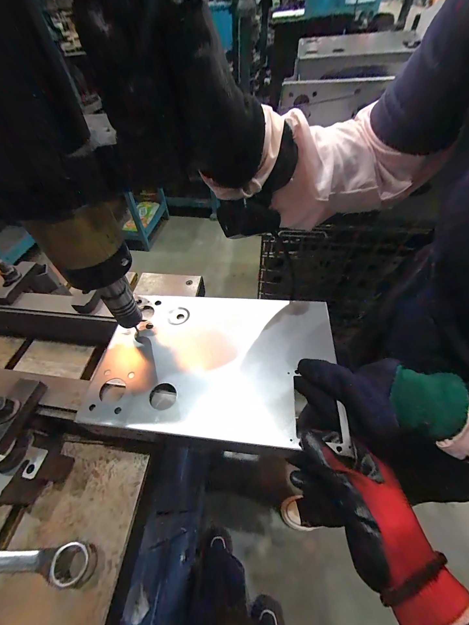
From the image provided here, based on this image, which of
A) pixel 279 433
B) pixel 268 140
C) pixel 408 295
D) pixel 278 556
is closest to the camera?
pixel 268 140

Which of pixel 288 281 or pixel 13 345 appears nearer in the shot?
pixel 13 345

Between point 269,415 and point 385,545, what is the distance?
0.13m

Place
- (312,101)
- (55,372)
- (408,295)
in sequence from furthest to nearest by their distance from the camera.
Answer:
(312,101), (55,372), (408,295)

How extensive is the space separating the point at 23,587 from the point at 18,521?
0.07 meters

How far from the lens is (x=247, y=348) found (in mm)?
323

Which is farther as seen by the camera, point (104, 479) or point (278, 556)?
point (278, 556)

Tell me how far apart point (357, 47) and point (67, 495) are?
1131 millimetres

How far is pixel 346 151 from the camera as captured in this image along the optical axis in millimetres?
262

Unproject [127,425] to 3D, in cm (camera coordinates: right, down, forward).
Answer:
(-12.2, 12.9, 25.7)

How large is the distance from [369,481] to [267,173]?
0.915 feet

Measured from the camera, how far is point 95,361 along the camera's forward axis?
408 mm

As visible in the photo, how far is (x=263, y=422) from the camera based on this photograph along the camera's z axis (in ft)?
0.86

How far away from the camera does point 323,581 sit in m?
0.81

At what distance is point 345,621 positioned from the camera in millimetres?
750

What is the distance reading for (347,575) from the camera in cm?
80.8

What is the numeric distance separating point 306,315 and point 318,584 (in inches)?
40.92

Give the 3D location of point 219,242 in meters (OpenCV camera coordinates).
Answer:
(-0.126, -0.493, 1.788)

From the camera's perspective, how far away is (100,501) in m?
0.28

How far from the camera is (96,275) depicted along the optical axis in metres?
0.23

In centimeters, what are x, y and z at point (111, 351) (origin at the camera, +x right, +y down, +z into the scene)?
(-17.0, 5.5, 31.5)

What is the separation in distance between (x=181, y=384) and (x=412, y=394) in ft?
0.82

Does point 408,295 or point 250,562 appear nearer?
point 408,295
